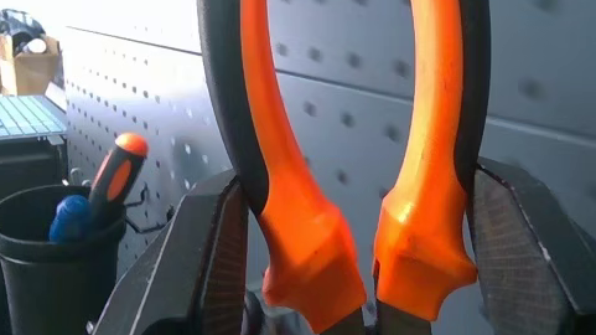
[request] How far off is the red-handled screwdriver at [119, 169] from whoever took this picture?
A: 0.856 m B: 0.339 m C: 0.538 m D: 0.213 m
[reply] B
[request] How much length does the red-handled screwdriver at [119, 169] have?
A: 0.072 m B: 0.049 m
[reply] A
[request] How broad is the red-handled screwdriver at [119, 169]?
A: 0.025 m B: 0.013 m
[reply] A
